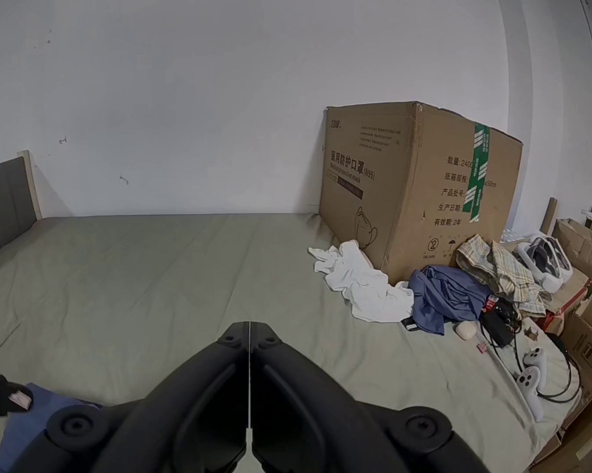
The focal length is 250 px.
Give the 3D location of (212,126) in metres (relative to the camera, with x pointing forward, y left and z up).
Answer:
(0.940, 0.341, 0.465)

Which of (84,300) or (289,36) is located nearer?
(84,300)

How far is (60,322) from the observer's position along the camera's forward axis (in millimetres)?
370

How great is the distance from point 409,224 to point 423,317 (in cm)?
23.0

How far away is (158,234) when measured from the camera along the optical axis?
83.0 cm

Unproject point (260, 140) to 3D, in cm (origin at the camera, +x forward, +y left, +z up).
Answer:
(101.5, 14.2, 41.7)

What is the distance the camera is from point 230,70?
2.796 ft

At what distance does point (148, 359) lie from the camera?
1.221 ft

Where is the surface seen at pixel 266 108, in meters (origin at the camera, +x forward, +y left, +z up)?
(0.960, 0.110, 0.542)

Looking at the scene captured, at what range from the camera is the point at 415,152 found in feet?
1.72

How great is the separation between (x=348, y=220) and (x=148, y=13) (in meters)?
1.21

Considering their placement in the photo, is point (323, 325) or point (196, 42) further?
point (196, 42)

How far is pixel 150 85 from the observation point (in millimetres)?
789

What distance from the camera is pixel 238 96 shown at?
91.0 centimetres

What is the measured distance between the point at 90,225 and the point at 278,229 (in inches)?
32.80

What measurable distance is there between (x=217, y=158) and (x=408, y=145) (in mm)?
778

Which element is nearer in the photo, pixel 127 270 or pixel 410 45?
pixel 127 270

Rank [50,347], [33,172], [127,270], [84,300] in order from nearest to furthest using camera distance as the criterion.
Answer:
1. [50,347]
2. [84,300]
3. [127,270]
4. [33,172]

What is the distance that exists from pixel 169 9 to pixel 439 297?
55.53 inches

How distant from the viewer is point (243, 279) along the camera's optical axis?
0.66 metres

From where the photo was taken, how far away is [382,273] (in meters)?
0.66

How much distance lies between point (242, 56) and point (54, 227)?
45.62 inches

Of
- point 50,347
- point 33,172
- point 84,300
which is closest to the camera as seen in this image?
point 50,347
